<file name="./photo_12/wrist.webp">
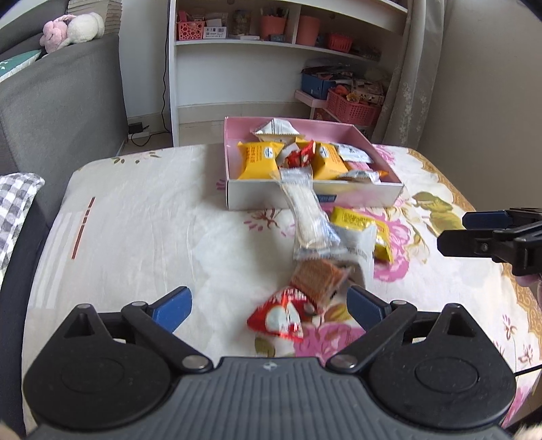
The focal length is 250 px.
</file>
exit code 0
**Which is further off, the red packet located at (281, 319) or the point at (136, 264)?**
the point at (136, 264)

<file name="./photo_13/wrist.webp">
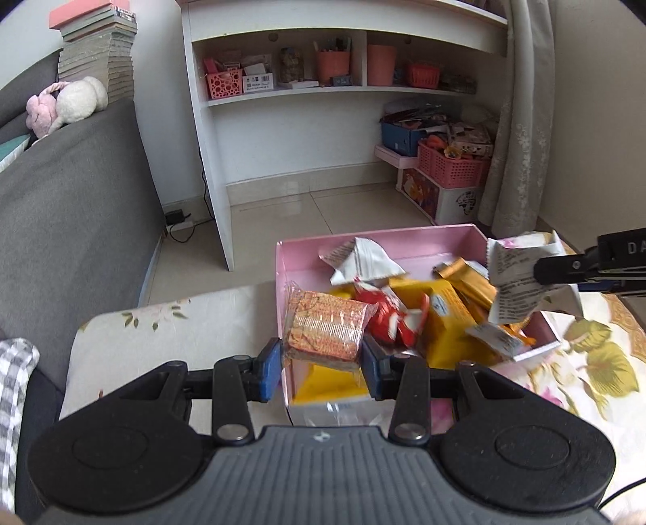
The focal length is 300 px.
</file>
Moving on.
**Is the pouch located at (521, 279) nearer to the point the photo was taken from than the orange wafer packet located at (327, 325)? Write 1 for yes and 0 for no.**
0

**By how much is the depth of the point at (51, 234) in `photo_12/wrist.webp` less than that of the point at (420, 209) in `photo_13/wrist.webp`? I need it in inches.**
32.9 inches

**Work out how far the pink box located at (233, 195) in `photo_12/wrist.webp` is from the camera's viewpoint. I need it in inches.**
~11.8 inches

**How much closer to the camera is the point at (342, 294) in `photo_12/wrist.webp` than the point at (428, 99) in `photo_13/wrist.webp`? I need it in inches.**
27.8 inches

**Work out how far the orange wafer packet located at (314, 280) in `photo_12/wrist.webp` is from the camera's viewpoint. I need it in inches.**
~8.8 inches

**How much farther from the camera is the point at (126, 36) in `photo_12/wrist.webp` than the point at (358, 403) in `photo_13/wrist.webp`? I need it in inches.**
19.5 inches

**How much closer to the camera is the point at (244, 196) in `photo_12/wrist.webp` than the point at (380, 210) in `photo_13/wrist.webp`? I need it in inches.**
31.0 inches

